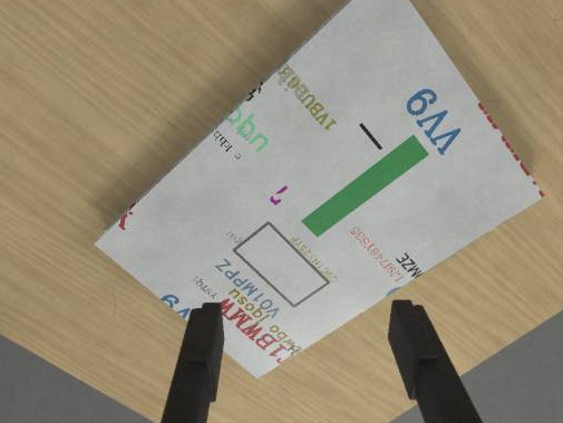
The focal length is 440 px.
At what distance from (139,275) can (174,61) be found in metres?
0.115

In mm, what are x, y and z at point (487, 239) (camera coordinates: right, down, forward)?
(114, 16, 246)

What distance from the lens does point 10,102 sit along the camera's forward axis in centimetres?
21.7

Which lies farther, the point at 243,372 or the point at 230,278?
the point at 243,372

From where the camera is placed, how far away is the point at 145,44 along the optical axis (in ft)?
0.672

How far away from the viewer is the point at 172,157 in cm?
22.9

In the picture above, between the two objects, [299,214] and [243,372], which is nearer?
[299,214]

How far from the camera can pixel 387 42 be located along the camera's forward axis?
18.9 centimetres

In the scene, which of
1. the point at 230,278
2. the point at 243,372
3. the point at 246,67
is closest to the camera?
the point at 246,67

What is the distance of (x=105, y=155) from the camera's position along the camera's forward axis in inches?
9.00

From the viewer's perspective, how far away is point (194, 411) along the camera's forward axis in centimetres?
11.1

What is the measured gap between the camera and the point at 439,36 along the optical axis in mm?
202

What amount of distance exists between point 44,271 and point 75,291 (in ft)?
0.072

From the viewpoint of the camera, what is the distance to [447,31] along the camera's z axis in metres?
0.201

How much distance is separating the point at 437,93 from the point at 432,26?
0.030 metres

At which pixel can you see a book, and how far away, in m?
(326, 185), 0.218 m

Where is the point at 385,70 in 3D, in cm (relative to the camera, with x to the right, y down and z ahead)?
(4.5, -6.1, 19.4)

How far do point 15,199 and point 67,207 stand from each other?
0.029 m
